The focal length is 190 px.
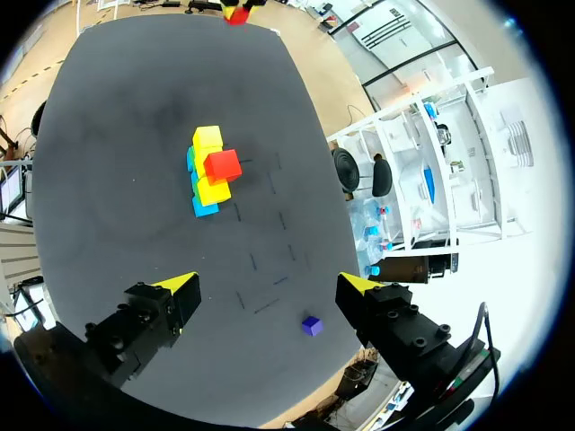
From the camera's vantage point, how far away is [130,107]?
223 mm

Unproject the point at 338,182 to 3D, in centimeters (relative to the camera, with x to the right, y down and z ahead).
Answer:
(16.2, -6.9, 47.1)

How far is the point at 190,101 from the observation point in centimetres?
28.9

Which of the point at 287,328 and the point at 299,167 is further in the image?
the point at 299,167

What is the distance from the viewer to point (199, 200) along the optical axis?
231 millimetres

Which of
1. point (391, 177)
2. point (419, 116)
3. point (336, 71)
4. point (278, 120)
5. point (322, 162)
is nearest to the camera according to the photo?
point (278, 120)

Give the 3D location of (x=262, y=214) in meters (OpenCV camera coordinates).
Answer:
(-0.023, 0.009, 0.341)

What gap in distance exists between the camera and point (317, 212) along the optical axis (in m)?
0.416

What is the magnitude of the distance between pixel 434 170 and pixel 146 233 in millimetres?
1807

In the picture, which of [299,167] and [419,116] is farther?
[419,116]

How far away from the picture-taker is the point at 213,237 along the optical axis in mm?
287

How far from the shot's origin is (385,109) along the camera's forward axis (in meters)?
1.115

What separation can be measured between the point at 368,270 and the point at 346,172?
655mm

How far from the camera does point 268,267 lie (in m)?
0.331

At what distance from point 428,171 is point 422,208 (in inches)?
15.15

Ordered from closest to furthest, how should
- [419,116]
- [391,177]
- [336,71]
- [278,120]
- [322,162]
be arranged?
[278,120], [322,162], [391,177], [419,116], [336,71]

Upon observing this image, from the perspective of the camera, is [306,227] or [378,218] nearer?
[306,227]

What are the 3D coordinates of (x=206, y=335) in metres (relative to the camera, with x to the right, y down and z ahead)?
(-0.115, 0.210, 0.249)

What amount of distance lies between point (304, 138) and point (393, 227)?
1.394 metres

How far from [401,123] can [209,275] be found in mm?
1473

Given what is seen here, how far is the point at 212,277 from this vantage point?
0.275m

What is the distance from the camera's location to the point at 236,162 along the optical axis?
197 mm

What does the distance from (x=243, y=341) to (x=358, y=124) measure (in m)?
1.608
